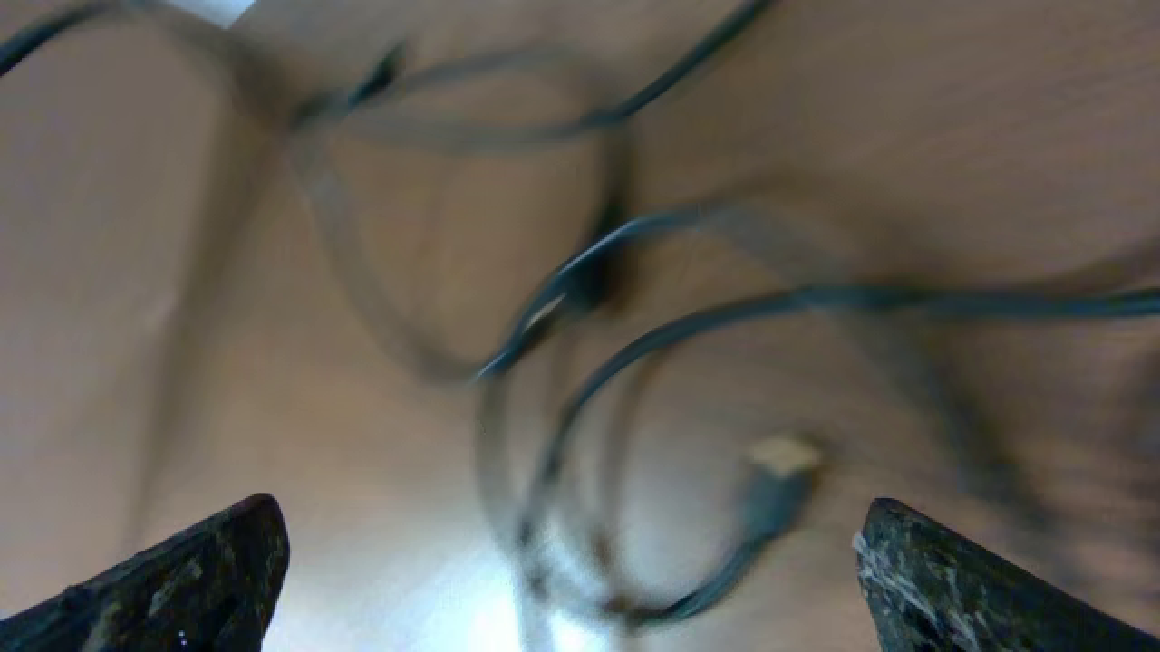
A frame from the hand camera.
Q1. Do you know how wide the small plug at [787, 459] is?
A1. 1.6 cm

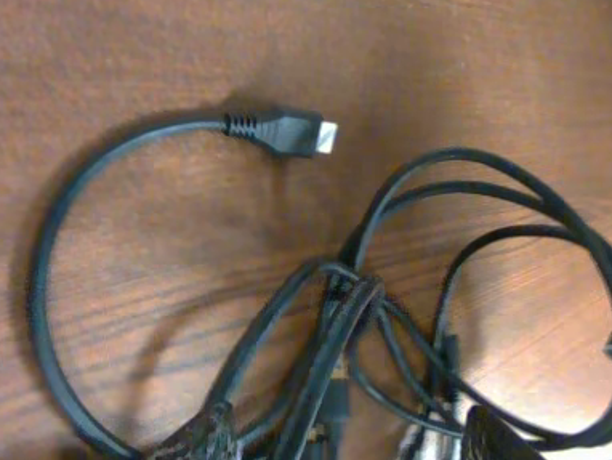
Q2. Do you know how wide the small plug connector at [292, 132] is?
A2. 1.9 cm

